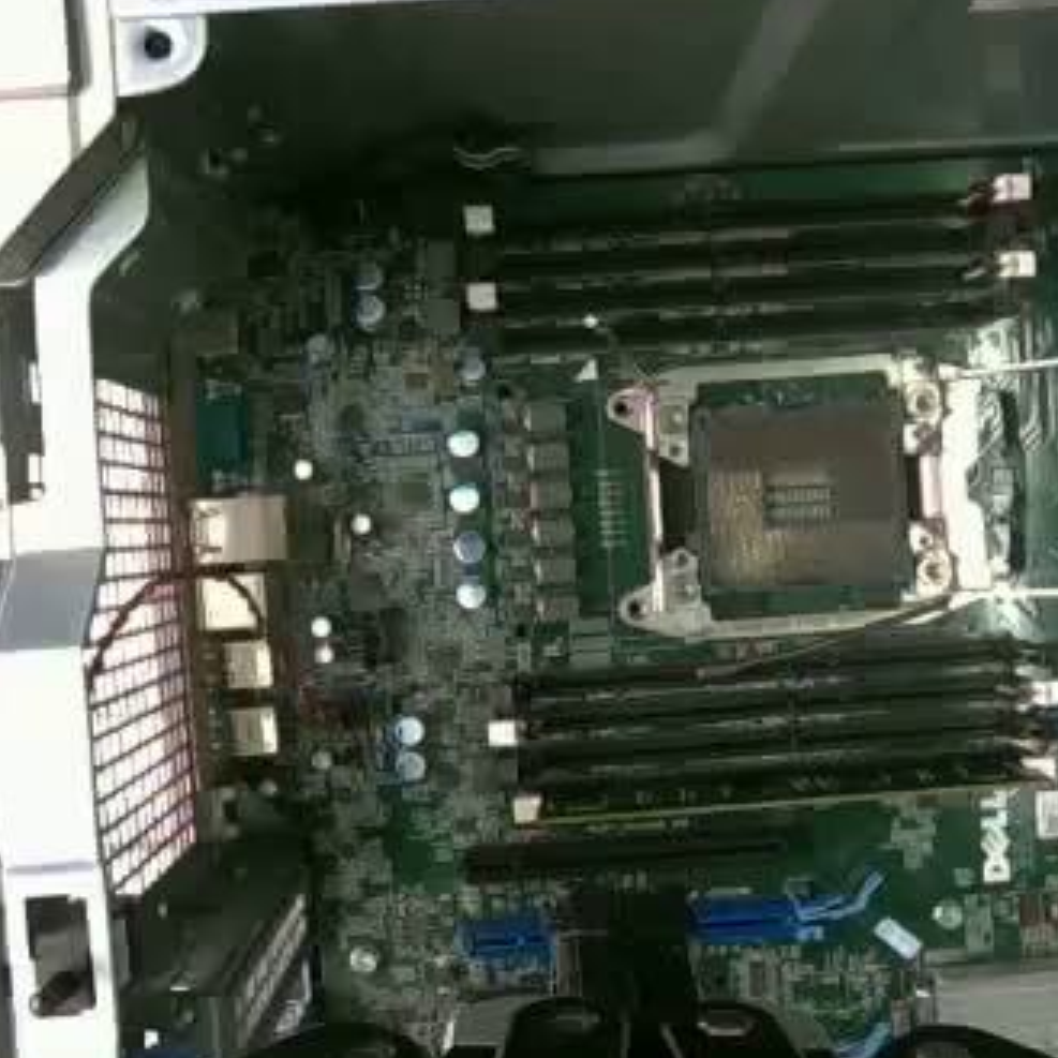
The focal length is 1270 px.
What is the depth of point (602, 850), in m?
0.354
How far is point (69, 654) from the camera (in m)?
0.201
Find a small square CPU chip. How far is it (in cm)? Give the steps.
Pixel: (802, 487)
Edges: (699, 496), (905, 496)
Apparent span = 905 - 699 = 206 px
True span ≈ 5.8 cm
Distance from the camera = focal length × true span / apparent span = 1270 × 5.8 / 206 = 35.8 cm
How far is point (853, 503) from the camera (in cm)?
35.4
